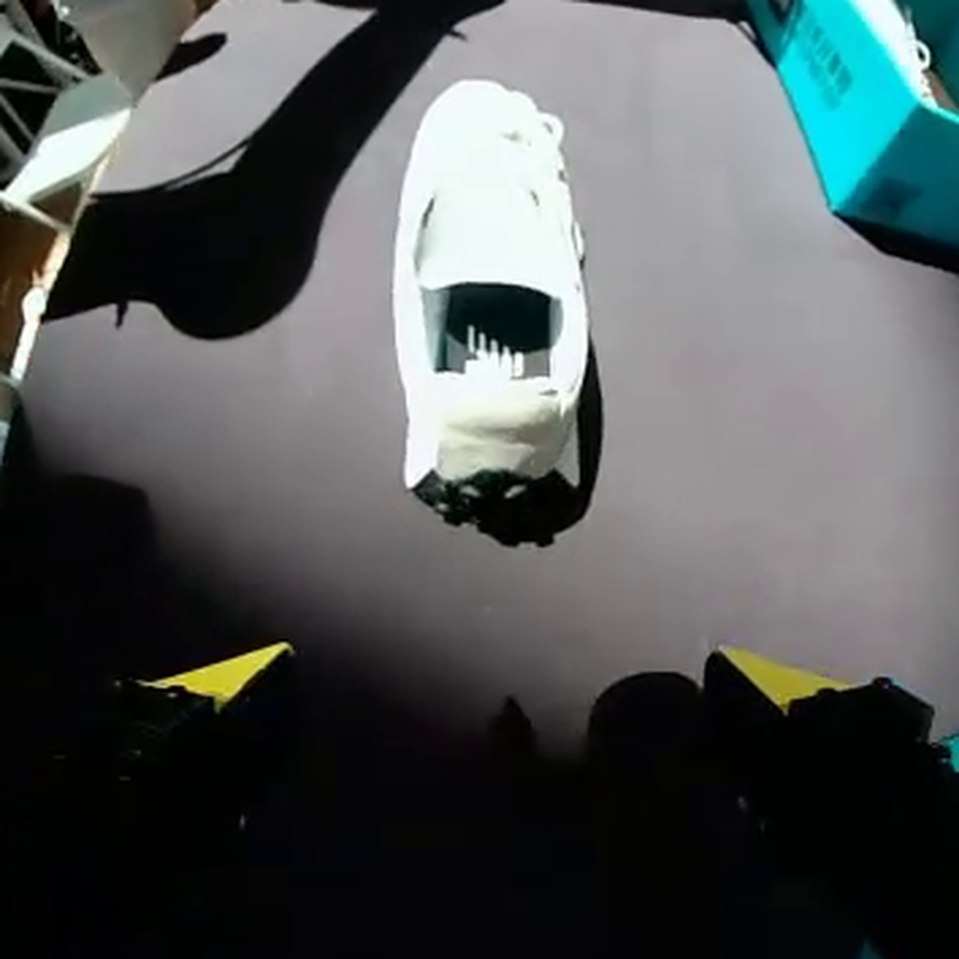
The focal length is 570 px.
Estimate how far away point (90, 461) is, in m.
0.312
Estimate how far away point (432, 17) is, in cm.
44.3
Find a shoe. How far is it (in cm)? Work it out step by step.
Position in the image: (486, 245)
Edge pixels: (394, 289), (583, 289)
Size in the image = 583 - 394 = 189 px
Real size ≈ 8.7 cm
Depth = focal length · real size / size in the image = 570 · 8.7 / 189 = 26.2 cm
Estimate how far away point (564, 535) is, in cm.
31.1
